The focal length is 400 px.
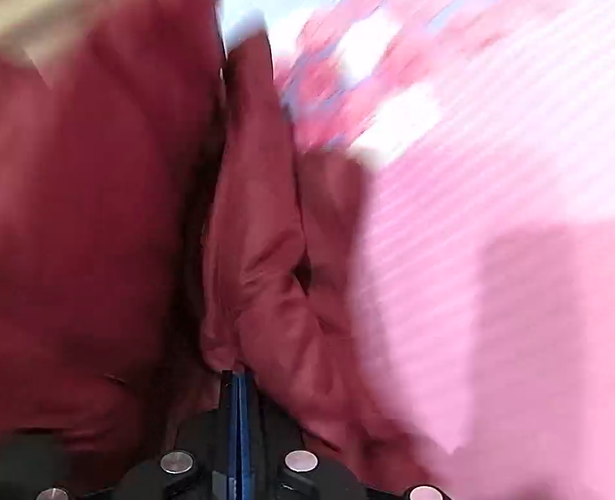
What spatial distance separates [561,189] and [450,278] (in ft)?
0.144

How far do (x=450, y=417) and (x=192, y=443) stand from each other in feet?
0.226

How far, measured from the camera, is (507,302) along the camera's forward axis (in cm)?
9.9

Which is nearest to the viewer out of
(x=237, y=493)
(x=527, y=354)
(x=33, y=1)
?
(x=237, y=493)

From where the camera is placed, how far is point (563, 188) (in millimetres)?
97

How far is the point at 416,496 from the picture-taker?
0.066 metres

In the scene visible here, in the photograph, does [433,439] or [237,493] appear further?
[433,439]

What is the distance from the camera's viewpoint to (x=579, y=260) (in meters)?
0.088

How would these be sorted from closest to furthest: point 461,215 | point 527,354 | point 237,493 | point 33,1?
point 237,493, point 527,354, point 461,215, point 33,1

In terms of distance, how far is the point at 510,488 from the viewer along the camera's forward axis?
7.8cm

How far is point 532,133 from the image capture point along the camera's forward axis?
10.8cm

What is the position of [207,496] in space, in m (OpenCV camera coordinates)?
(-0.019, 0.050, 0.067)

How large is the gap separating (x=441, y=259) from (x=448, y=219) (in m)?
0.013

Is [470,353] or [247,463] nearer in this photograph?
[247,463]

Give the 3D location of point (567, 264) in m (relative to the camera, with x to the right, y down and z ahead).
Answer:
(0.070, 0.002, 0.090)

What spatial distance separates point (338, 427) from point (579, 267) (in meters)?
0.078

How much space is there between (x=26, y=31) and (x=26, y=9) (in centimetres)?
3.0

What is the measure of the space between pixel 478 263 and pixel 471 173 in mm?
30

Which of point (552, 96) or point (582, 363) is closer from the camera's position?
point (582, 363)

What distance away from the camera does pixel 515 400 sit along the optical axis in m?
0.088

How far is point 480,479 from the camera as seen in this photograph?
8.5 centimetres

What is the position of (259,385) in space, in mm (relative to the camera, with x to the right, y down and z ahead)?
(-13, 38, 105)

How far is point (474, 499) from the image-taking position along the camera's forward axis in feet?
0.273
